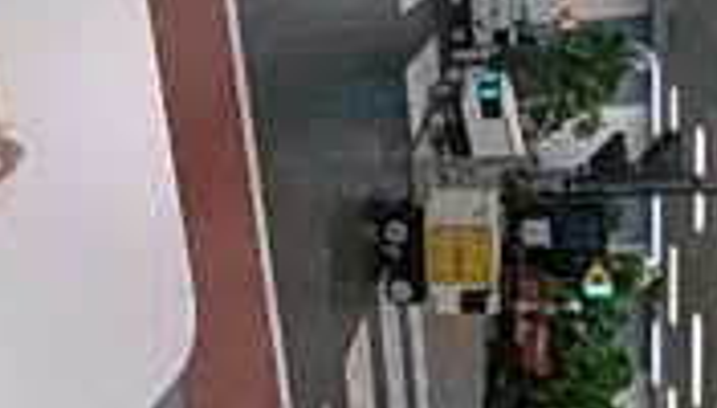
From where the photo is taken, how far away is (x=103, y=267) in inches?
18.64

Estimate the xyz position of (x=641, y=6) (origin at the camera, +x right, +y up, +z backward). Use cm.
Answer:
(420.3, 298.4, -1404.0)

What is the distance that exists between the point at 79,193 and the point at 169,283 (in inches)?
4.69

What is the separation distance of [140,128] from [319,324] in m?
3.648

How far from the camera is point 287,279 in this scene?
368.5cm

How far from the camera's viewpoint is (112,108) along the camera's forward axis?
486mm

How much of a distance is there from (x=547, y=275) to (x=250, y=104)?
10.642 meters

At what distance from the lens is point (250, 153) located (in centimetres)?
332.2

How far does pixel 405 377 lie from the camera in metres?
6.070

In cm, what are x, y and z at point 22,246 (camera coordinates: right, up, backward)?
(-15.8, -2.0, -39.9)

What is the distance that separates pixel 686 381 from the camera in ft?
37.788

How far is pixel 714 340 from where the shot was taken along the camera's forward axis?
9681 millimetres

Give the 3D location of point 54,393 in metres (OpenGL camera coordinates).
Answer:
(-0.151, -0.094, -0.422)

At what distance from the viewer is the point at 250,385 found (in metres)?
3.251

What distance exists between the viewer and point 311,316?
13.196 feet

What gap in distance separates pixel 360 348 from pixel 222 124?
212.1cm

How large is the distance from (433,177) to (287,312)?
10.980 ft

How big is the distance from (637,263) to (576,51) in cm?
491.1
